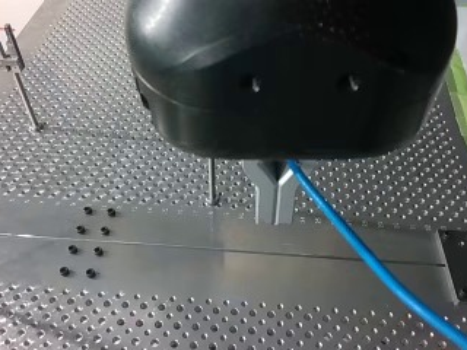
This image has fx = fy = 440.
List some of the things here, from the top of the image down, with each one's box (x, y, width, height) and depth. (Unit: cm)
thin metal rod: [13, 71, 29, 60], 67.0 cm
thin metal rod: [207, 158, 10, 48], 58.7 cm

